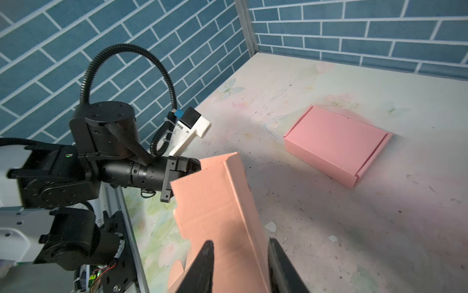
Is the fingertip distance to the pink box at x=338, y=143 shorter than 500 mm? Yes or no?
Yes
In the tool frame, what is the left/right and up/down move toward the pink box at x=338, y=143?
Right: 190 mm, down: 35 mm
